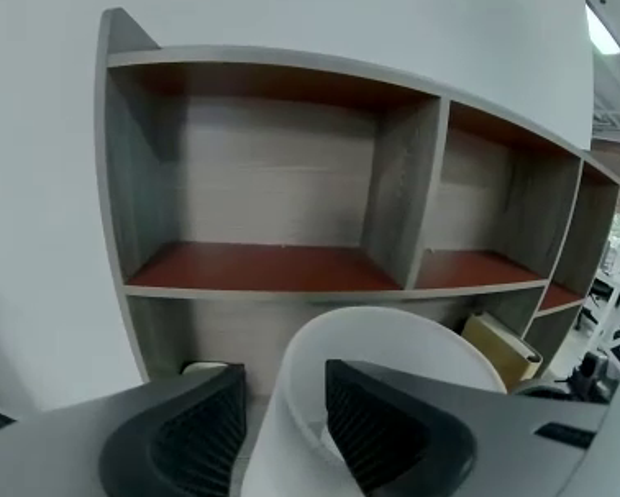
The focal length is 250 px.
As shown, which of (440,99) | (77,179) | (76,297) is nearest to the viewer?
(440,99)

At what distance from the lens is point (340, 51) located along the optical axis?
0.938 feet

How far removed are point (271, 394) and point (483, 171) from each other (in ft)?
1.936

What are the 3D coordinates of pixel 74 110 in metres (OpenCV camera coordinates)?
(-0.326, -0.199, 0.229)

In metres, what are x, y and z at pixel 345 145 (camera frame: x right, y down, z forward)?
(0.052, -0.145, 0.335)

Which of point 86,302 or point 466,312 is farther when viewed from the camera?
point 466,312

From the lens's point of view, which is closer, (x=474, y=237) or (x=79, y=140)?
(x=79, y=140)

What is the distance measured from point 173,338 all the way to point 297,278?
0.825 feet

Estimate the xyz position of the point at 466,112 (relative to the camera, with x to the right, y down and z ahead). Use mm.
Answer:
(179, -150, 238)

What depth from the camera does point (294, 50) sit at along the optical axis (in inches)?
10.78

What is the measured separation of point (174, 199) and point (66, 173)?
0.183 m

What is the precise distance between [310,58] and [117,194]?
212 millimetres

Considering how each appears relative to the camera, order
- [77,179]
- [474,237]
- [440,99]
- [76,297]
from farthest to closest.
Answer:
1. [474,237]
2. [76,297]
3. [77,179]
4. [440,99]

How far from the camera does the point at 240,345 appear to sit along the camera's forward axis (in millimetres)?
407

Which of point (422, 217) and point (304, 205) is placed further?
point (304, 205)

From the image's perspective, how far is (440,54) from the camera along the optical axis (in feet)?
1.022

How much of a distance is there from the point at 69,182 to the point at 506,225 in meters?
0.775

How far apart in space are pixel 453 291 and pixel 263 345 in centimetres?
31.2

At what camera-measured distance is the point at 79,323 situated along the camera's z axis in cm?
33.6

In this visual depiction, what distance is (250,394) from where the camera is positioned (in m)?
0.454

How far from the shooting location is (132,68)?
0.148m

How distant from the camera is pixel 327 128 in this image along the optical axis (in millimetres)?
322

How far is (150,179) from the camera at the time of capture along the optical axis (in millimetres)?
257
